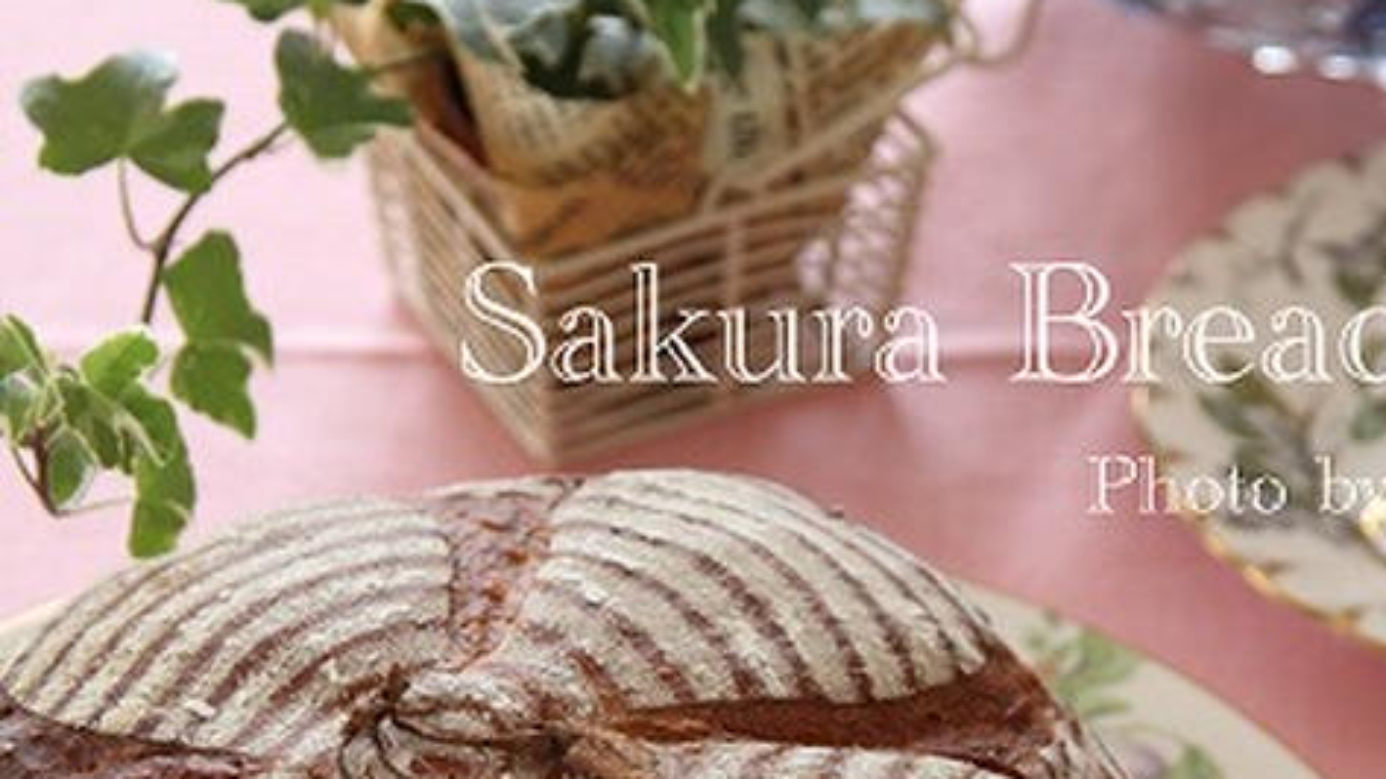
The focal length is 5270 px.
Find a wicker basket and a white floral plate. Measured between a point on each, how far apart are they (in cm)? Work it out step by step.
Wicker basket: pixel (687, 256), depth ≈ 100.6 cm
White floral plate: pixel (1281, 431), depth ≈ 101.2 cm
Offset across the image ≈ 11.9 cm
Depth offset = 101.2 − 100.6 = 0.6 cm
Distance = √(offset across the image² + depth offset²) = √(11.9² + 0.6²) = 11.9 cm
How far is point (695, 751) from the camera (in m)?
0.824
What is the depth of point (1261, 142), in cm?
111.5
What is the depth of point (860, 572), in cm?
86.7
